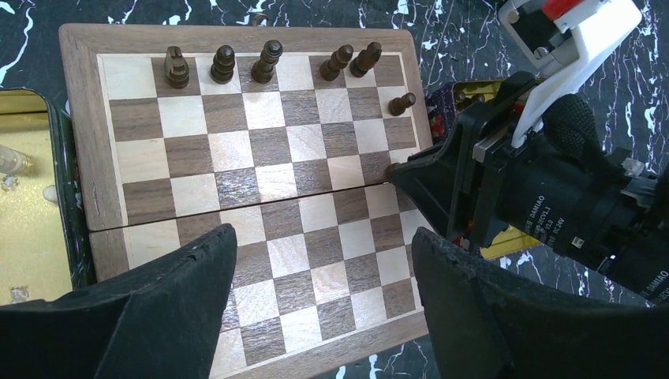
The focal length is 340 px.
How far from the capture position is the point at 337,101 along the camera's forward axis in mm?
297

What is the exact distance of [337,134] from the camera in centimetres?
29.4

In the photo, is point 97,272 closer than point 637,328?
No

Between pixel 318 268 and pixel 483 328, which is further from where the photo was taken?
pixel 318 268

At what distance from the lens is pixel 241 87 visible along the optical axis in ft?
0.880

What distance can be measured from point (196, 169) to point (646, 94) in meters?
0.650

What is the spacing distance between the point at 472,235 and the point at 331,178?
4.75 inches

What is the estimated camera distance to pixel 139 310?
7.3cm

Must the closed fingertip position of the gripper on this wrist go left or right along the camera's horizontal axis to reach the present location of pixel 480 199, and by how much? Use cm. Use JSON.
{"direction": "right", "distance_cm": 9.1}

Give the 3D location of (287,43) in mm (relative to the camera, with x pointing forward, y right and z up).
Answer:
(285, -34, 125)

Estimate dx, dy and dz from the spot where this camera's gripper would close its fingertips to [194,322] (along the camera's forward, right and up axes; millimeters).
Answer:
(-47, -38, -21)

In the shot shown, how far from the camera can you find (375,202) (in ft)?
0.991

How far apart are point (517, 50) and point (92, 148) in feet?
1.517

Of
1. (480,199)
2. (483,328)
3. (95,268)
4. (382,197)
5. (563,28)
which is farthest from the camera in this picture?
(382,197)

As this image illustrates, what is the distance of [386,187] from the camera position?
0.307 m

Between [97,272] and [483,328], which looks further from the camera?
[97,272]

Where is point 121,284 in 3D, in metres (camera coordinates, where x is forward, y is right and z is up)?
(0.081, -0.050, -0.022)

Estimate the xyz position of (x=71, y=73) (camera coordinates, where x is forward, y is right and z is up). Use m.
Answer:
(0.227, -0.173, 0.081)

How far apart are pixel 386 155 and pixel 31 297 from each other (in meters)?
0.285

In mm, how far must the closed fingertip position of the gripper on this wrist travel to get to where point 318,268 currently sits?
137

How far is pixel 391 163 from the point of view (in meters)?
0.311

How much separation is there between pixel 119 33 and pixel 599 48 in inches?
11.19

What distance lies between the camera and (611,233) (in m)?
0.164

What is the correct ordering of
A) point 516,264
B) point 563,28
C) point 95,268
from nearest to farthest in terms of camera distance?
point 563,28 → point 95,268 → point 516,264

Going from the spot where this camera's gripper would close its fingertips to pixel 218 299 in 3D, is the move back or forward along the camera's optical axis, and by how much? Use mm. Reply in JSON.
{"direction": "back", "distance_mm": 25}

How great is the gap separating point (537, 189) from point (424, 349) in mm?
223

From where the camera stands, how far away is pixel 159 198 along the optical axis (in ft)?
0.789
